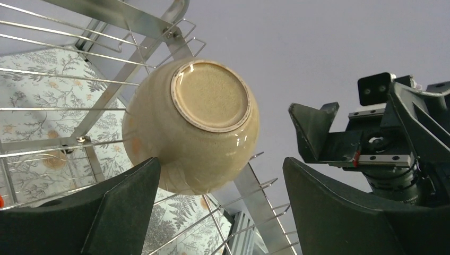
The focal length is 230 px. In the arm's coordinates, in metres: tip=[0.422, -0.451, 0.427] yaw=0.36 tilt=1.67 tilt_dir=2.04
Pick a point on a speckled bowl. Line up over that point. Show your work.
Speckled bowl: pixel (191, 123)
Going straight down, the gripper lands at: (222, 158)
Gap right in the picture: about -0.031 m
Gap up in the picture: about 0.004 m
Picture right, in the arm's axes = (cos(yaw), sin(yaw)) = (cos(0.36), sin(0.36)) = (0.936, 0.352)
Picture up, in the arm's axes = (-sin(yaw), cos(yaw)) = (-0.352, 0.936)
Move = gap right * picture right + gap up * picture up = -0.031 * (0.936, 0.352) + 0.004 * (-0.352, 0.936) = (-0.030, -0.007) m
Target = tip + move = (0.422, -0.451) + (-0.030, -0.007) = (0.392, -0.458) m
Distance to move = sqrt((-0.030)^2 + (-0.007)^2) = 0.031 m
Already lined up (within 0.02 m)? 0.031 >= 0.02, so no
